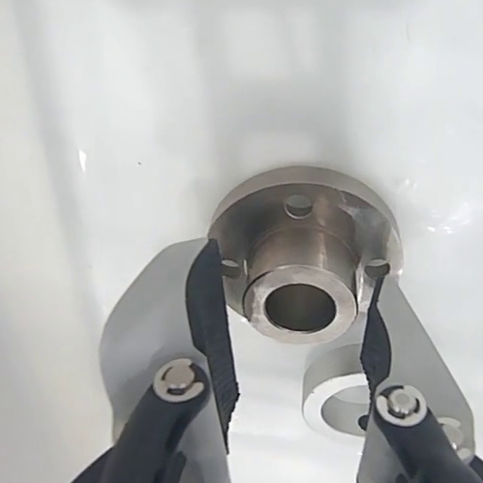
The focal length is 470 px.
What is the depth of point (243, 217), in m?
0.125
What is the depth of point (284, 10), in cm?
9.6
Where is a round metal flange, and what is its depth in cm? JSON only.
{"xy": [300, 236], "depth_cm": 12.3}
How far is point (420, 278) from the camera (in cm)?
14.5
